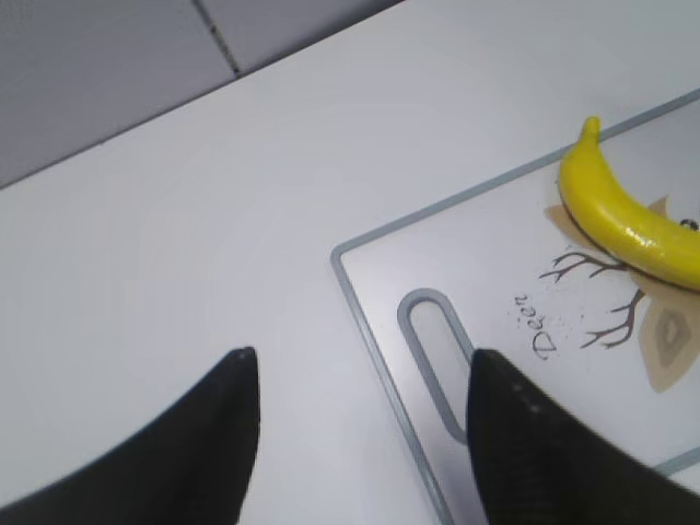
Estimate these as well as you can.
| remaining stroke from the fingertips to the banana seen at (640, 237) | 22.2cm. |
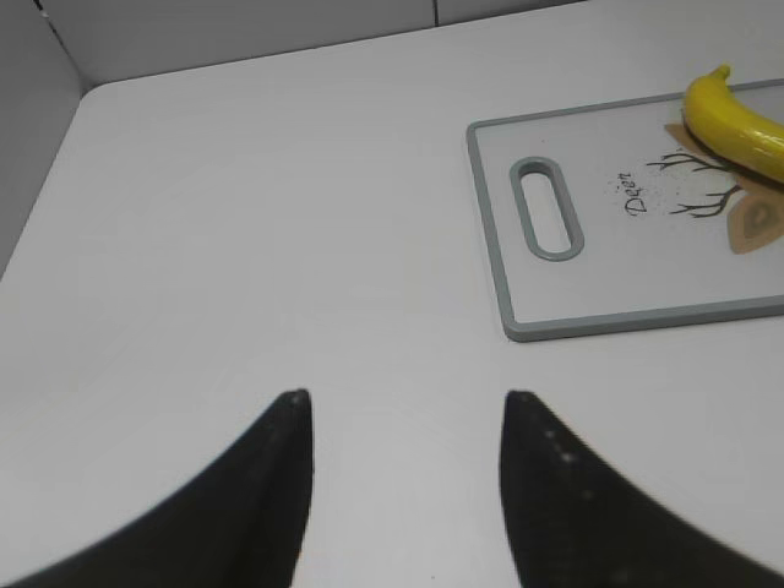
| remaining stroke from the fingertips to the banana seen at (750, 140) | 32.8cm. |
